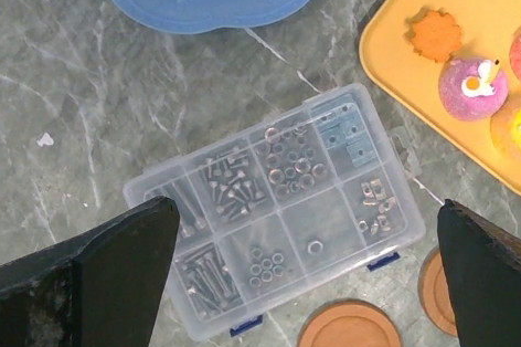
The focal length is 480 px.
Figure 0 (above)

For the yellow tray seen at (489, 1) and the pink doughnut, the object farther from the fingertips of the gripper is the yellow tray.
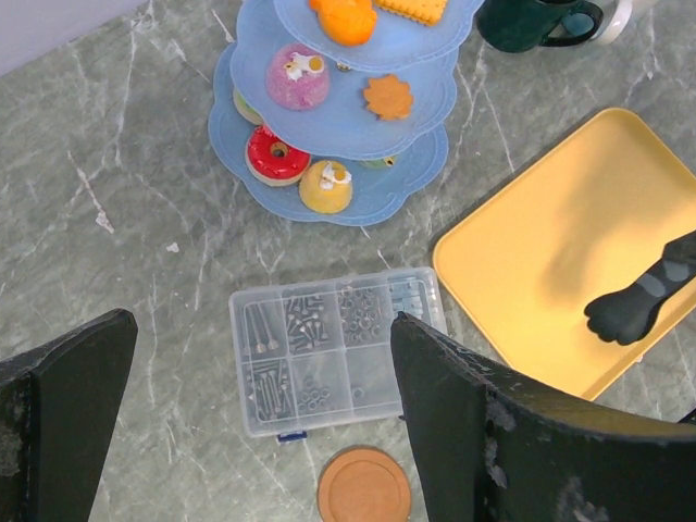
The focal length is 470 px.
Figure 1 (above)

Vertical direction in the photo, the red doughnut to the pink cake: up.
